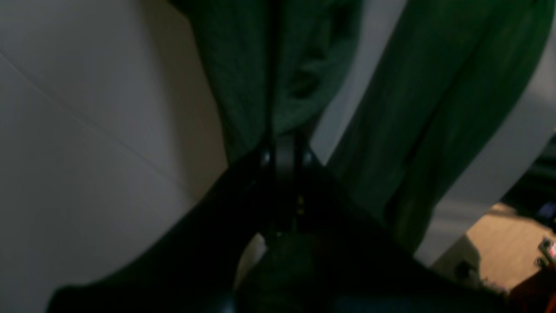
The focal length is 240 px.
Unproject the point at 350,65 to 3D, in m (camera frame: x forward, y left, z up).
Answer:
(0.143, -0.041, 0.057)

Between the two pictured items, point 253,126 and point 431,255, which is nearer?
point 253,126

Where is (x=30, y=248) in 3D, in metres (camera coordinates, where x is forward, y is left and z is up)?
(0.157, 0.172, -0.061)

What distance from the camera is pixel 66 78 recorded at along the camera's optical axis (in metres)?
0.137

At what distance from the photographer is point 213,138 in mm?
150

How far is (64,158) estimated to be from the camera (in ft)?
0.479

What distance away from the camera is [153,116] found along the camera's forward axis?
14.5cm

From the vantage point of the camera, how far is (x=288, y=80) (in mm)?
130

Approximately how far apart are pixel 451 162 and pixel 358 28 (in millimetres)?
107

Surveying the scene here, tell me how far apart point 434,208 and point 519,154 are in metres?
0.074

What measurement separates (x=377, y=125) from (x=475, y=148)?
72 millimetres

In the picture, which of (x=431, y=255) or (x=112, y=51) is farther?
(x=431, y=255)

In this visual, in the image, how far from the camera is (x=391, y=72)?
146mm

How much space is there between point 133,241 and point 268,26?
16.3 cm

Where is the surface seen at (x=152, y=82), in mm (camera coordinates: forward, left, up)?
(141, 78, 46)

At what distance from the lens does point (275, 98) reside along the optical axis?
130 mm

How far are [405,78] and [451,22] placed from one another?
1.69 inches

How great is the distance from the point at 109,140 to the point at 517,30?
0.862 feet

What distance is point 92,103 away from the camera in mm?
141

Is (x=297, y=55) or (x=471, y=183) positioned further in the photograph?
(x=471, y=183)

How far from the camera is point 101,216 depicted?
156 mm
